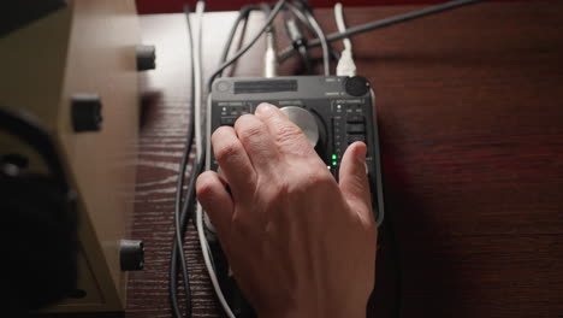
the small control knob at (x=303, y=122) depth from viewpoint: 626 mm
